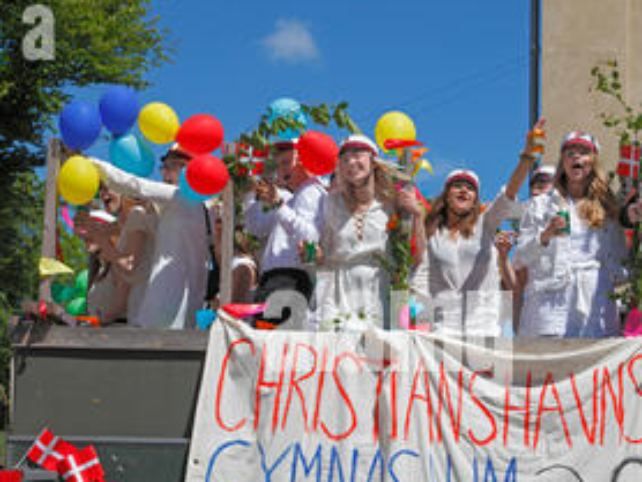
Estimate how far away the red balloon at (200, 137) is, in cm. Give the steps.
Opposite edges: (175, 135), (224, 135)
True size: about 25.2 cm
Apparent size = 224 - 175 = 49 px
Focal length: about 1170 px
Depth = focal length * true size / apparent size = 1170 * 25.2 / 49 = 601.7 cm
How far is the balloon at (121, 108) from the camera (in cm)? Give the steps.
Opposite edges: (118, 85), (118, 136)
True size: about 27.8 cm
Apparent size = 136 - 85 = 51 px
Depth = focal length * true size / apparent size = 1170 * 27.8 / 51 = 637.8 cm
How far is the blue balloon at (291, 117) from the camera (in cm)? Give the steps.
Opposite edges: (287, 97), (287, 141)
True size: about 23.6 cm
Apparent size = 141 - 97 = 44 px
Depth = focal length * true size / apparent size = 1170 * 23.6 / 44 = 627.5 cm
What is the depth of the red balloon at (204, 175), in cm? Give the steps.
Opposite edges: (184, 175), (230, 175)
True size: about 22.0 cm
Apparent size = 230 - 184 = 46 px
Depth = focal length * true size / apparent size = 1170 * 22.0 / 46 = 559.6 cm
